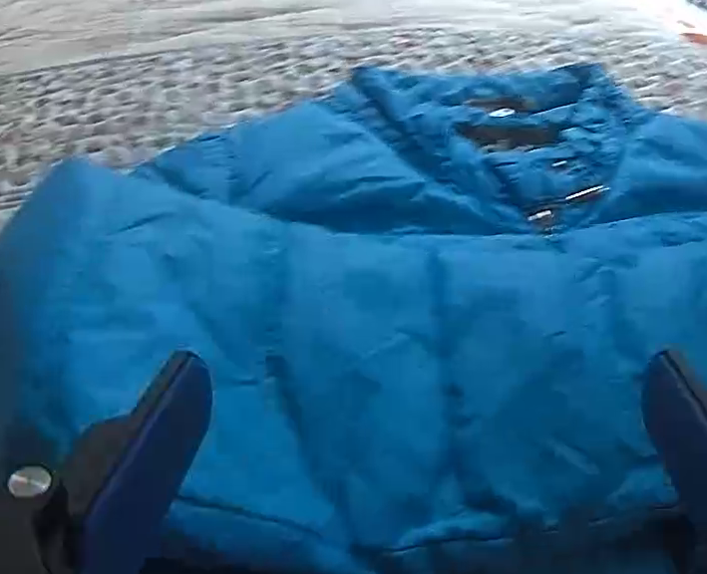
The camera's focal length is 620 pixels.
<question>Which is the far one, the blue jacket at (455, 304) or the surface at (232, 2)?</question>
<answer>the surface at (232, 2)</answer>
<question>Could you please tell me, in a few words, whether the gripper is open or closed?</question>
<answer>It is open</answer>
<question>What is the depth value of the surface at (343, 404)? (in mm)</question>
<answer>191 millimetres</answer>
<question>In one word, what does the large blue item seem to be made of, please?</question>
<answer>Fabric</answer>
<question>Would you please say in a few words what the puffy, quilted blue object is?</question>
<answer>A padded jacket</answer>
